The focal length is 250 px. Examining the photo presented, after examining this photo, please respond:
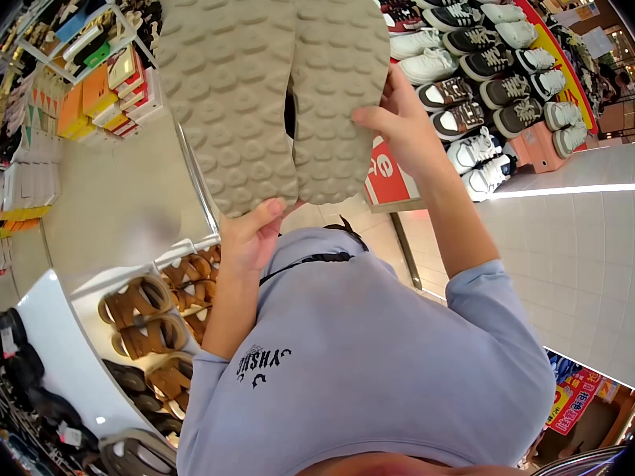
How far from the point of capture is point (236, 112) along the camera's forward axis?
0.555ft

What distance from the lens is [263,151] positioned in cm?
20.2

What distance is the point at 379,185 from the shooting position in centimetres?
118.7

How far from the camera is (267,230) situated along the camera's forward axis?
29.7cm

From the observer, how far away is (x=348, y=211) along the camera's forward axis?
149.9 centimetres

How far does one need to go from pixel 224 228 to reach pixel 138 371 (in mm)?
659

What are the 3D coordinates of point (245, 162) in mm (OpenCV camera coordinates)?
(-65, -68, 207)

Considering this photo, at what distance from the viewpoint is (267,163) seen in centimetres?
21.4

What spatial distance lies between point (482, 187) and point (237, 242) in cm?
72.2

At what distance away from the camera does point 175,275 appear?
77.9 cm

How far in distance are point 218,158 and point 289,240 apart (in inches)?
11.49

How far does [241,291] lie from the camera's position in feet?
0.97

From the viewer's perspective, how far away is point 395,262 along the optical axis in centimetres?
165.8

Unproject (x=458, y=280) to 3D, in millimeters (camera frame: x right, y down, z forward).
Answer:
(196, 59, 296)

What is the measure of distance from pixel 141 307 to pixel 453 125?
1.01 metres

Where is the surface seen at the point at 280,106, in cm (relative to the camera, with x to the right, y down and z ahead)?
(-3.0, -10.5, 17.4)
